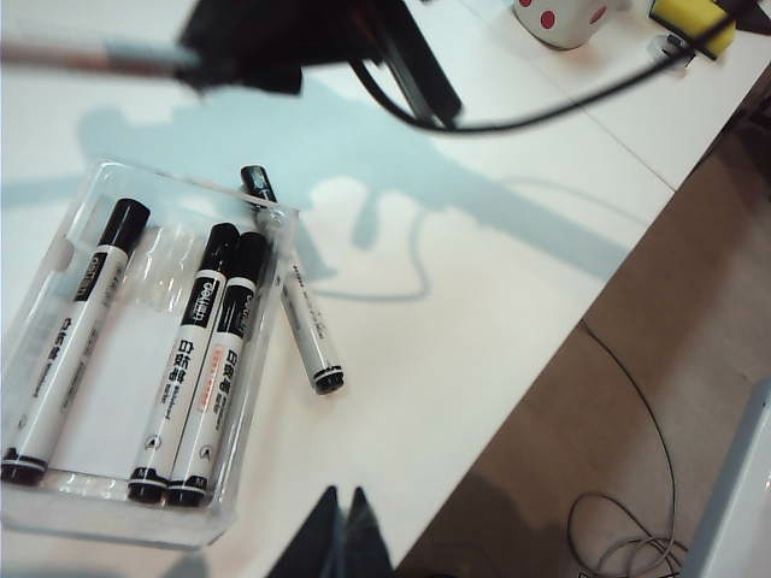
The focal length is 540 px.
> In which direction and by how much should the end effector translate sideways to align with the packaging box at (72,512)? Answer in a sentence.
With respect to the gripper tips, the lateral displacement of the packaging box at (72,512) is 11.1 centimeters to the left.
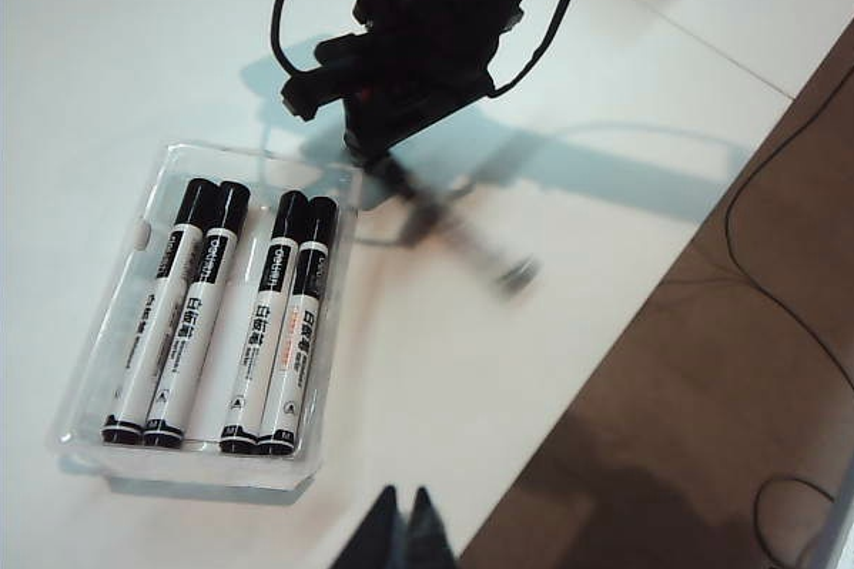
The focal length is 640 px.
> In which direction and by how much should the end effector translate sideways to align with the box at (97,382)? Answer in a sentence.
With respect to the gripper tips, the lateral displacement of the box at (97,382) is 15.2 centimeters to the left.
